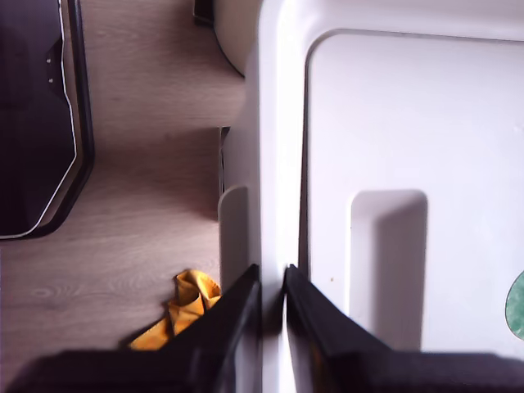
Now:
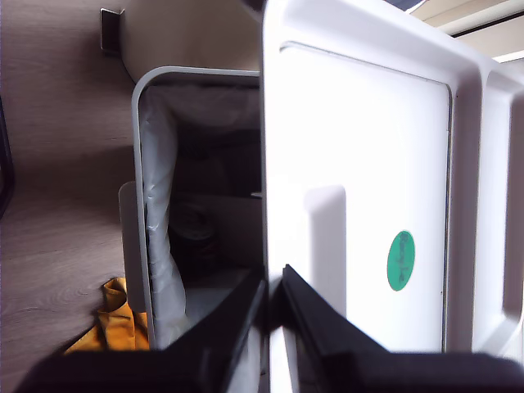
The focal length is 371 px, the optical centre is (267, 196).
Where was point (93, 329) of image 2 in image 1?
[162, 322]
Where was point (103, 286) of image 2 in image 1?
[176, 277]
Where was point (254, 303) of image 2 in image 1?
on the gripper
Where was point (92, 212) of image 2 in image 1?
[170, 197]
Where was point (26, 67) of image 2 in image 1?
[114, 35]
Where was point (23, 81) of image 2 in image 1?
[110, 50]
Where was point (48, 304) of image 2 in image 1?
[120, 290]
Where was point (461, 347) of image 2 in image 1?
out of view
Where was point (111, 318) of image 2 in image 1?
[181, 313]
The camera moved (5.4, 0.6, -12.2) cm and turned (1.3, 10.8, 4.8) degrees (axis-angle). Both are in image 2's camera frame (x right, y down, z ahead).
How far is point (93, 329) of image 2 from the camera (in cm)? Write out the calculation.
In image 1: (162, 322)
Lens distortion: small
Corrected for the turn = (162, 322) rotated by (-1.3, -10.8, -4.8) degrees = (93, 353)
Shift in y = 353 − 329 = 24 px
Pixels from centre = 353 − 196 = 157 px
Depth = (focal length × move down − pixels from centre × move ahead) ÷ shift = (371 × 0.6 − 157 × (-12.2)) ÷ 24 = (222.6 − (-1915.4)) ÷ 24 = 2138 ÷ 24 = 89.1 cm
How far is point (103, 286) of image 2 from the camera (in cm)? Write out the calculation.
In image 1: (176, 277)
Lens distortion: small
Corrected for the turn = (176, 277) rotated by (-1.3, -10.8, -4.8) degrees = (105, 303)
Shift in y = 303 − 286 = 17 px
Pixels from centre = 303 − 196 = 107 px
Depth = (focal length × move down − pixels from centre × move ahead) ÷ shift = (371 × 0.6 − 107 × (-12.2)) ÷ 17 = (222.6 − (-1305.4)) ÷ 17 = 1528 ÷ 17 = 89.9 cm
